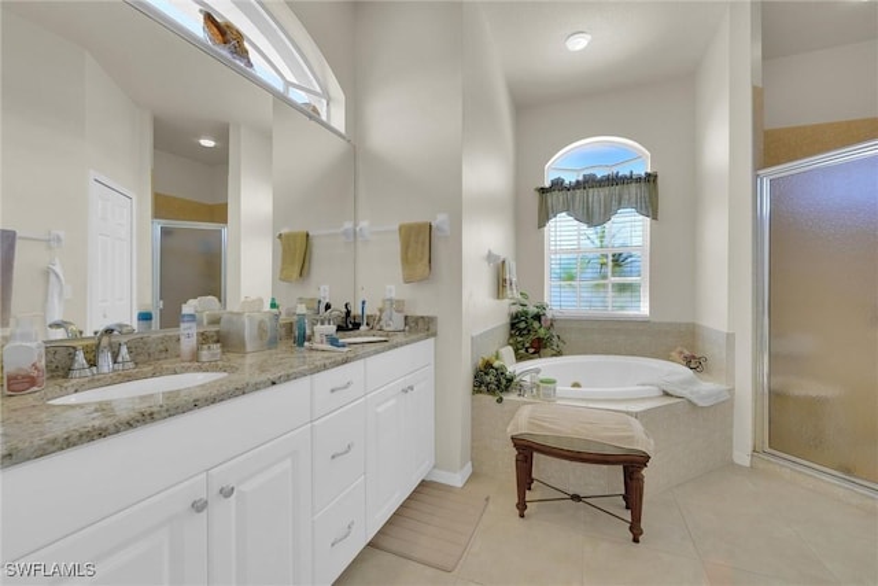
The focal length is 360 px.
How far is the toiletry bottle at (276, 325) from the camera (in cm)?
161.6
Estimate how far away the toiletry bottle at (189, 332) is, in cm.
131.2
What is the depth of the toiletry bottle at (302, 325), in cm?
169.5
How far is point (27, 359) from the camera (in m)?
0.893
